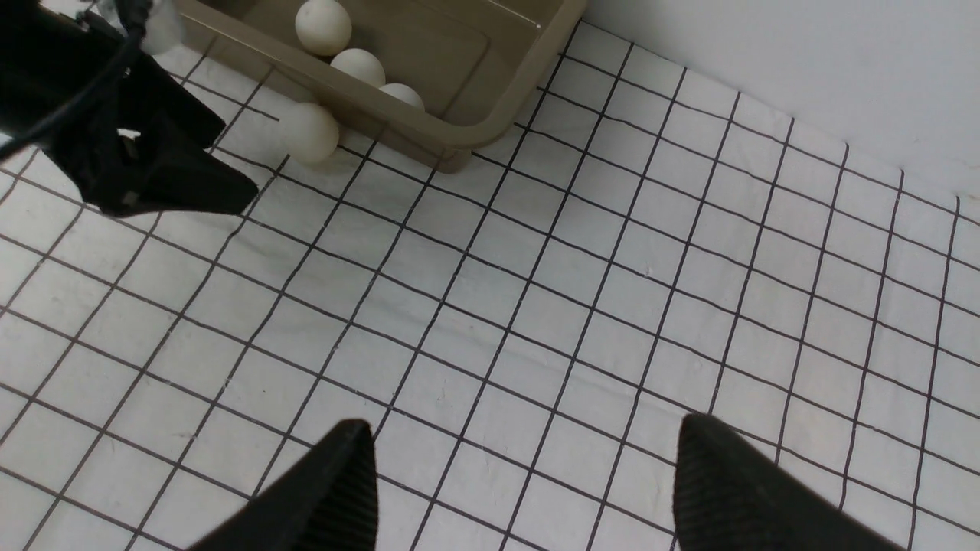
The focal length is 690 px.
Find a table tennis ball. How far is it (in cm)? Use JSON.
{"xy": [355, 62], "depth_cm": 48.0}
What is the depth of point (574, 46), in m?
0.56
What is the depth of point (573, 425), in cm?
43.8
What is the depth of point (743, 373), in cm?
46.7
